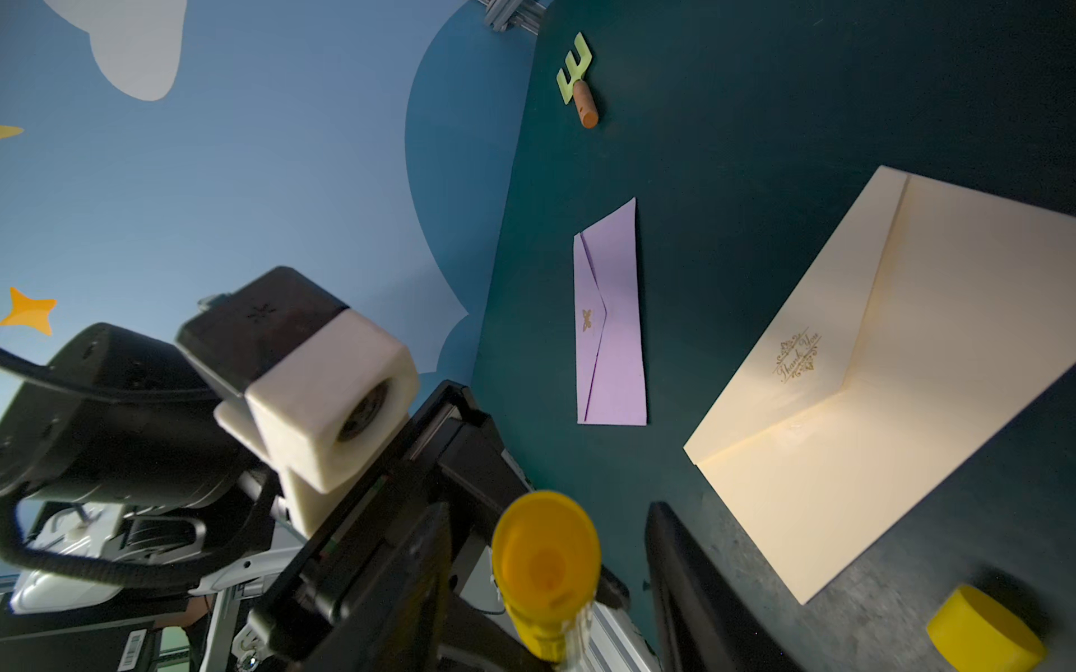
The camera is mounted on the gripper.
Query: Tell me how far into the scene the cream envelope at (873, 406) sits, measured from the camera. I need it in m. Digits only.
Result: 0.208
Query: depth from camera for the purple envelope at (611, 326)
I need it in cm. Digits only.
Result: 40.8
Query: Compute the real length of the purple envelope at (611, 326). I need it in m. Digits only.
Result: 0.219
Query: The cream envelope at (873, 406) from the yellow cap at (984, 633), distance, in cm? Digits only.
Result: 9.2
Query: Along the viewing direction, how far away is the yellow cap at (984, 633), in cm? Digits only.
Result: 15.3
